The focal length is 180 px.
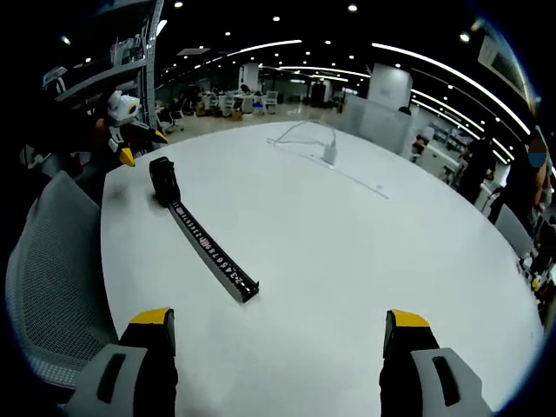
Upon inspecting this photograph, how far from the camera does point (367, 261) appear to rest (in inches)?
9.90

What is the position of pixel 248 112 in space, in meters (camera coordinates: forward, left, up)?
(3.833, 0.761, 2.640)

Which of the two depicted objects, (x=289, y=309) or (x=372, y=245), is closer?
(x=289, y=309)

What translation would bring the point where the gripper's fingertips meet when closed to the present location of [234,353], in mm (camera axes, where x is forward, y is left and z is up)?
(21, 50, -71)

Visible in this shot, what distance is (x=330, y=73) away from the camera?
14.135ft

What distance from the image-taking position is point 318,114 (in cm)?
450.2

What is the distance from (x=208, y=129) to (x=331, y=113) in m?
3.690

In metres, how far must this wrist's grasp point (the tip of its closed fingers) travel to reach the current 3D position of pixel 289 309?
0.075

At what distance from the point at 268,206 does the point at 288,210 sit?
0.036 metres

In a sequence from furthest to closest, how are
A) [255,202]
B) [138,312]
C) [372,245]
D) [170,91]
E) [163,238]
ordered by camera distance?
1. [170,91]
2. [255,202]
3. [372,245]
4. [163,238]
5. [138,312]

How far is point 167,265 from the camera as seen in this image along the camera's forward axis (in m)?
0.212

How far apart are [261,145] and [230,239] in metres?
0.412

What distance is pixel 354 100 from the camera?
954 millimetres

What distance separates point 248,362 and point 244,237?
17.2 cm

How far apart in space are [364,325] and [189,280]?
0.220 m

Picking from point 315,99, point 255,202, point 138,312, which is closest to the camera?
point 138,312

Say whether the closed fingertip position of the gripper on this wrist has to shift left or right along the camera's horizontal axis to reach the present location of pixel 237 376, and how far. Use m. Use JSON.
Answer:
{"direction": "left", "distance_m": 0.045}

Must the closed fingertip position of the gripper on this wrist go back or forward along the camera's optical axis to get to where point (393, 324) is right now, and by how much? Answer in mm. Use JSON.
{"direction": "back", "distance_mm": 48}

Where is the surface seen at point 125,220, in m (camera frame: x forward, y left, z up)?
(0.262, 0.299, 0.003)

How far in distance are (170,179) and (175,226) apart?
95 mm

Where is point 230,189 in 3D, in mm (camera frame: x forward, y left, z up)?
(355, 100, 64)

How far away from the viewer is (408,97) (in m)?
3.158

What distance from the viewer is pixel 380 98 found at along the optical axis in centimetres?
356.4

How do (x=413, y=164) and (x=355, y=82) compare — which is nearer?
(x=413, y=164)

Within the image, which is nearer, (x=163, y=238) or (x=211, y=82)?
(x=163, y=238)

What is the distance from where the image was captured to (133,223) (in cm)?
25.8

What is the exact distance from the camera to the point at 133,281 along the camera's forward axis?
181 millimetres
